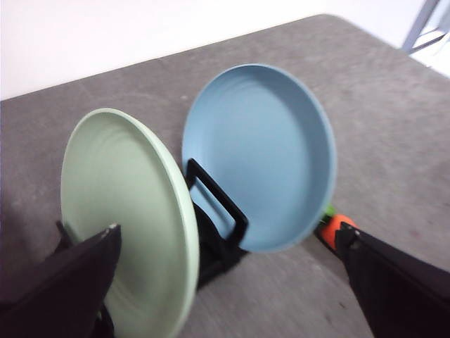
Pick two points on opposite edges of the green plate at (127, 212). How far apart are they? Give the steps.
True span ~ 20.0 cm
Edge pixels: (82, 119), (183, 325)
Span in the image = sqrt((183 - 82)**2 + (325 - 119)**2) = 229 px
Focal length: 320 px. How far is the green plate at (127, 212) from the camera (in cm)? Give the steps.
Distance = focal length * true span / span in the image = 320 * 20.0 / 229 = 27.9 cm
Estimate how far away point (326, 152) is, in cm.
29.7
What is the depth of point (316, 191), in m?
0.31
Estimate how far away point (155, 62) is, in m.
0.65
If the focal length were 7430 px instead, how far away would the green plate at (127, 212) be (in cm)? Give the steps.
Distance = focal length * true span / span in the image = 7430 * 20.0 / 229 = 648.9 cm
